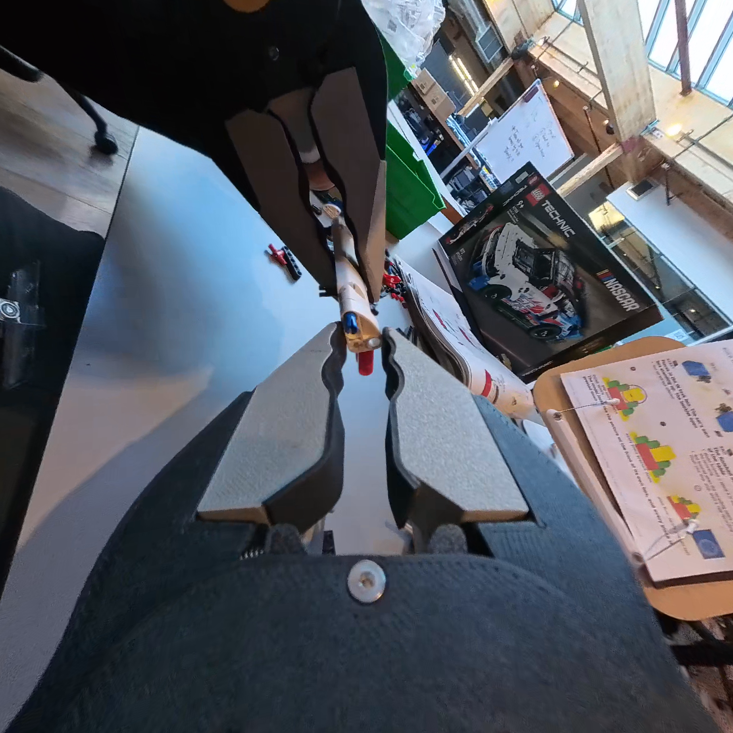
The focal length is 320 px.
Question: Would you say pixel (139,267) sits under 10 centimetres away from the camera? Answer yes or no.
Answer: No.

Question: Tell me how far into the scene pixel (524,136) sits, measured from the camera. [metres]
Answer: Approximately 2.774 metres.

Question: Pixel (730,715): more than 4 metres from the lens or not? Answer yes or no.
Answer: No.

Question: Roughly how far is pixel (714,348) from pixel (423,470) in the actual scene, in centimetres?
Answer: Approximately 65.3 centimetres.

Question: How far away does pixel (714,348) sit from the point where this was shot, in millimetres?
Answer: Approximately 480 millimetres.

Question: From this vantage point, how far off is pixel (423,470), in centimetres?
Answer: Approximately 7.2 centimetres.

